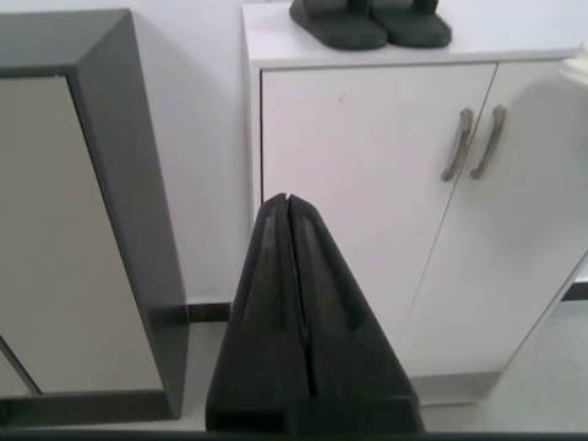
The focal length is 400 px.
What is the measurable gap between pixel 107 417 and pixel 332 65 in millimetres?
872

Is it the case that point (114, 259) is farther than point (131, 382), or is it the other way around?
point (131, 382)

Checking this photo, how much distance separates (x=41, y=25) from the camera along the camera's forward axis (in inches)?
17.53

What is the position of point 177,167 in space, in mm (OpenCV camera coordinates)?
(-208, -94, 692)

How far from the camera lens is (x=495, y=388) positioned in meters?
0.92

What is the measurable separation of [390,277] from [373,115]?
10.82 inches

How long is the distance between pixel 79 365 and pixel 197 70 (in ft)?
1.82

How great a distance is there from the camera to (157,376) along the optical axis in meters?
0.73

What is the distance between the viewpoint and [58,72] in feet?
1.11

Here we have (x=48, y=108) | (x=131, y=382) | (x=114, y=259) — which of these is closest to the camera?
(x=48, y=108)

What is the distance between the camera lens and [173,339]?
0.79 metres

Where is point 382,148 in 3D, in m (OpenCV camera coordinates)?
(0.093, -0.076, 0.434)

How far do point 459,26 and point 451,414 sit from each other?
791 millimetres

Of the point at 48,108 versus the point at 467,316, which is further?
the point at 467,316

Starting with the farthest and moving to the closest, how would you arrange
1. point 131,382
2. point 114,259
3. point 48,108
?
1. point 131,382
2. point 114,259
3. point 48,108

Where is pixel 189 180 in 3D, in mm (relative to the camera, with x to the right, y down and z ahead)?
(-193, -73, 722)

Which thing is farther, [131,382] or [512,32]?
[131,382]

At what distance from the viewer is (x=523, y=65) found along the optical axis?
39.3cm

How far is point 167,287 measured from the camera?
0.74 meters

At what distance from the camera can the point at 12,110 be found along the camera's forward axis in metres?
0.35

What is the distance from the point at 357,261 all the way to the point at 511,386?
0.63m

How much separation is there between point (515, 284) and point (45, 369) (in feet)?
2.63

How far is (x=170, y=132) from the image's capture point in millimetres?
643
